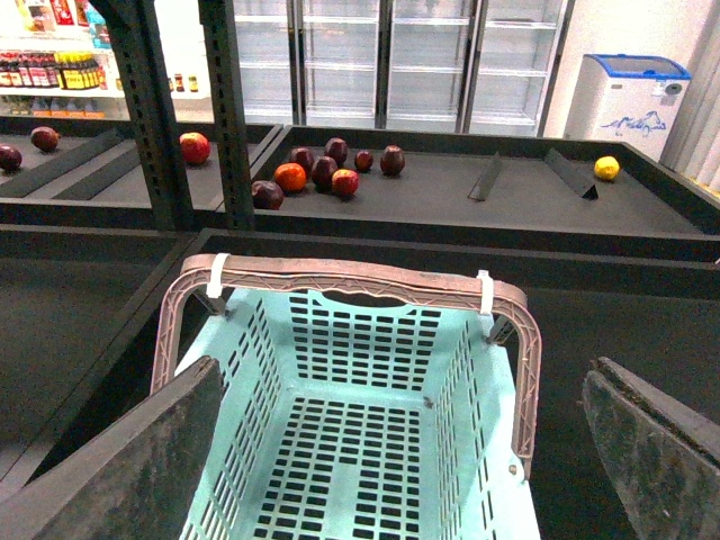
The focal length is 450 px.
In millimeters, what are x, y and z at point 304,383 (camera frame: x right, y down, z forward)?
(-77, 149, 623)

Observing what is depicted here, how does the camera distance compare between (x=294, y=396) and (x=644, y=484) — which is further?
(x=294, y=396)

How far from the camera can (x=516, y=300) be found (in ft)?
1.003

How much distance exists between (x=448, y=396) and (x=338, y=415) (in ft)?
0.497

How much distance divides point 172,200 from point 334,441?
566 millimetres

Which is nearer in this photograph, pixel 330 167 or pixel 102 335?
pixel 102 335

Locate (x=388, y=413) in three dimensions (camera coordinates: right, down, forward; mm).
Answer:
(39, 184, 600)

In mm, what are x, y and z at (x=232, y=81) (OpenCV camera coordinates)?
(-204, -312, 718)

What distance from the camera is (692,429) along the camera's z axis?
0.243 ft

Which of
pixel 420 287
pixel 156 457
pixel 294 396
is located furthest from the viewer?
pixel 294 396

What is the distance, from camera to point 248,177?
836 millimetres

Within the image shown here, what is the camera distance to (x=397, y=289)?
30.7 cm

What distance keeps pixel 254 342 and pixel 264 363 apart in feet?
0.148

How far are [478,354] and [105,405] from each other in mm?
446

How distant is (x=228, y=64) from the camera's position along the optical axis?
0.702 meters

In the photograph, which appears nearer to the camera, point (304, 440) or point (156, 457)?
point (156, 457)

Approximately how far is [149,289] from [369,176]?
866mm

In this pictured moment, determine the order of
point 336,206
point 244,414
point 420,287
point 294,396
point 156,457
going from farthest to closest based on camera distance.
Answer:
point 336,206, point 294,396, point 244,414, point 420,287, point 156,457

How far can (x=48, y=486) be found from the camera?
62 mm

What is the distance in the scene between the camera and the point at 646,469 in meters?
0.081

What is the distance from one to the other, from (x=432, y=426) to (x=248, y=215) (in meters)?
0.518

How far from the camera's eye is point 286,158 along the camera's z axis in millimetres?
1463

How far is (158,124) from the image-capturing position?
787mm
